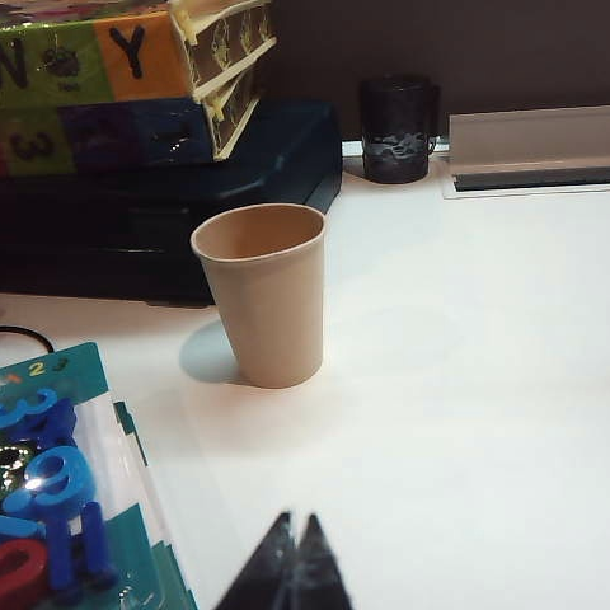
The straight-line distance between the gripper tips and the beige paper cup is 8.6 inches.
